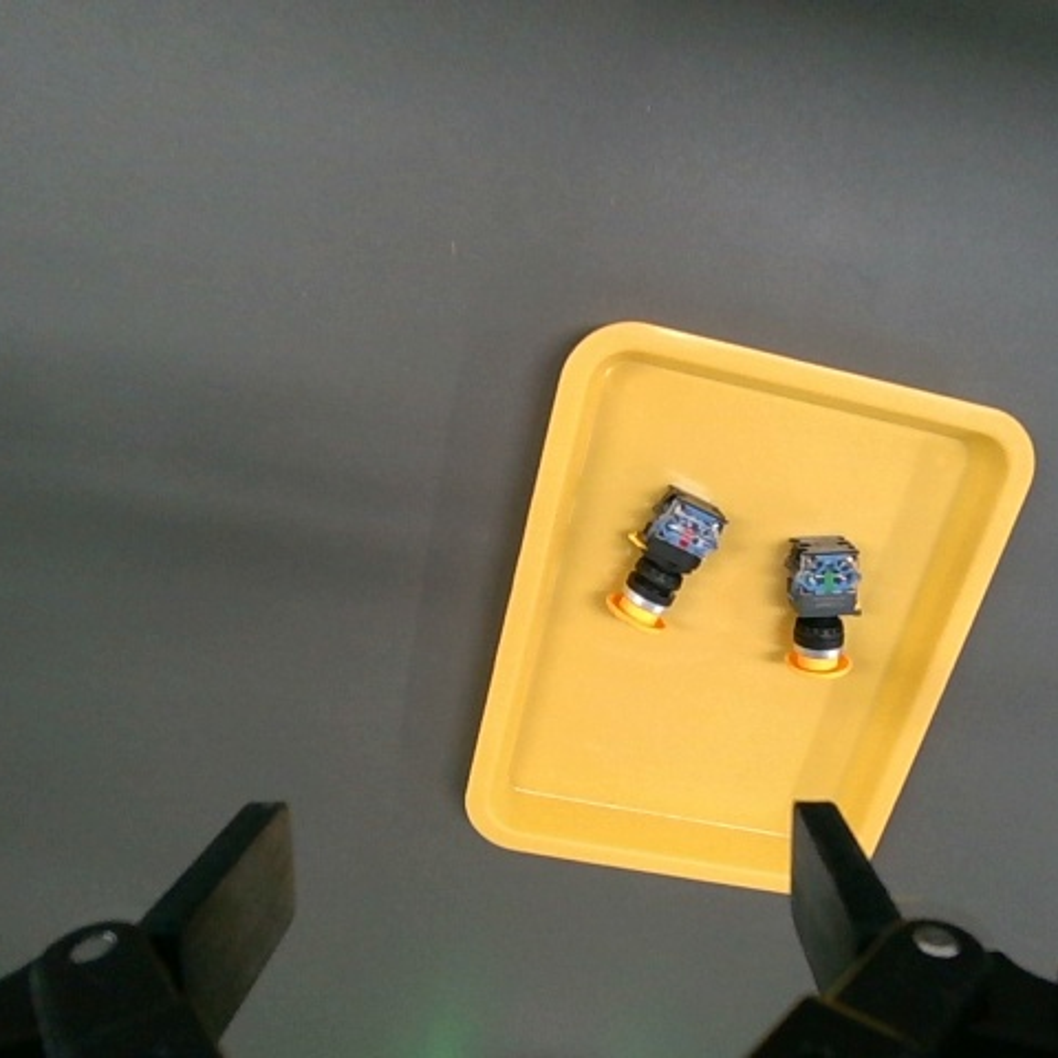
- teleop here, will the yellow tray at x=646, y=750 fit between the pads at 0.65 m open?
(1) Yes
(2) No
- (1) Yes
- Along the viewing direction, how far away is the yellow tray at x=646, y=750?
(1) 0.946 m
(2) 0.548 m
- (2) 0.548 m
